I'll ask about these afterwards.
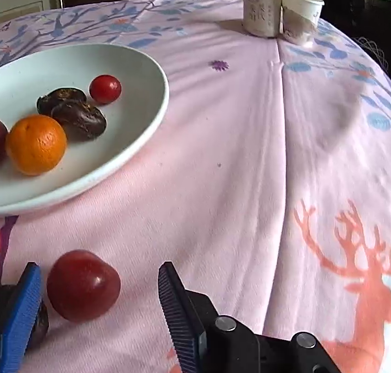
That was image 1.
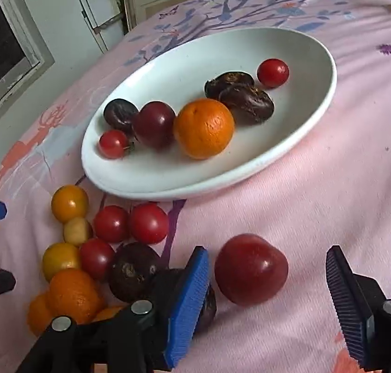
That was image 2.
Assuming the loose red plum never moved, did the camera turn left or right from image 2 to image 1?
Right
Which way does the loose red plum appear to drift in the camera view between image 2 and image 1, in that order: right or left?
Left
